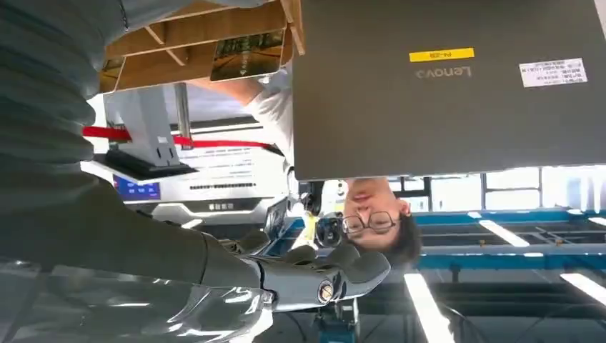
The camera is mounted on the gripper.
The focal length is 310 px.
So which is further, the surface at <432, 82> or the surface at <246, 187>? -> the surface at <246, 187>
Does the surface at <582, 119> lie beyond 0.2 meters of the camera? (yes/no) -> yes
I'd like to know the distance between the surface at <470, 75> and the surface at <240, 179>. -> 7.64 meters
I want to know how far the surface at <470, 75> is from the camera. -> 0.36 meters
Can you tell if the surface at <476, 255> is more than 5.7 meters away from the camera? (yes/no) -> no
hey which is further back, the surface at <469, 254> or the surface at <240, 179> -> the surface at <240, 179>
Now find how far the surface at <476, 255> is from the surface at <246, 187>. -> 5.28 meters
